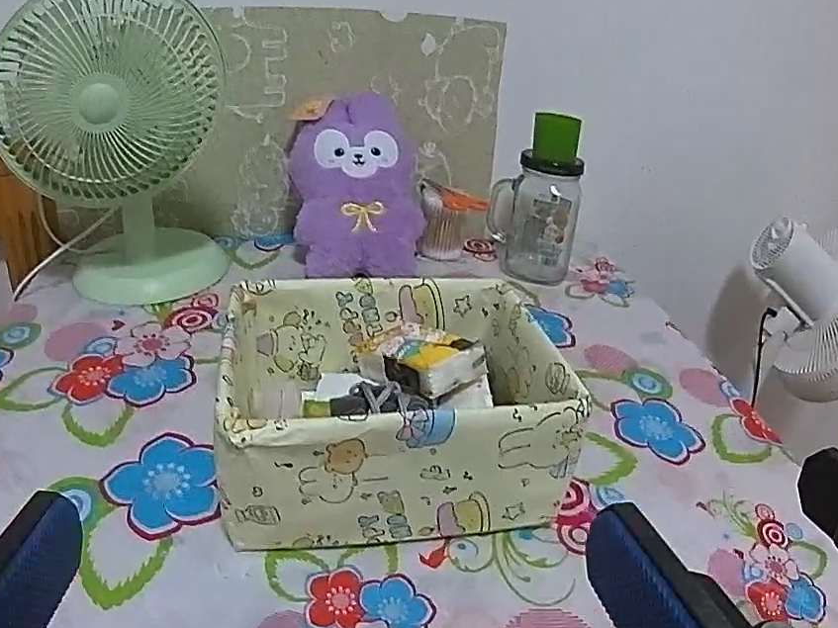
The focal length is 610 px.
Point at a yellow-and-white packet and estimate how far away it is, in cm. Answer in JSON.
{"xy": [429, 361], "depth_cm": 35.8}
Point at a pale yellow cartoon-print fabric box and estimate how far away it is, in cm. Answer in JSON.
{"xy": [395, 480], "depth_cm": 31.0}
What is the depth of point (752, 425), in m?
0.436
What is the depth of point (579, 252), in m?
0.755
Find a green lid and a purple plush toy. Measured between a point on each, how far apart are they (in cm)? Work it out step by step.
Green lid: pixel (557, 137), depth ≈ 59.8 cm
Purple plush toy: pixel (357, 188), depth ≈ 63.2 cm
Difference across the image ≈ 22.1 cm
Depth difference = 63.2 − 59.8 = 3.4 cm
Total distance = √(difference across the image² + depth difference²) = √(22.1² + 3.4²) = 22.4 cm
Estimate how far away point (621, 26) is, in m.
0.667
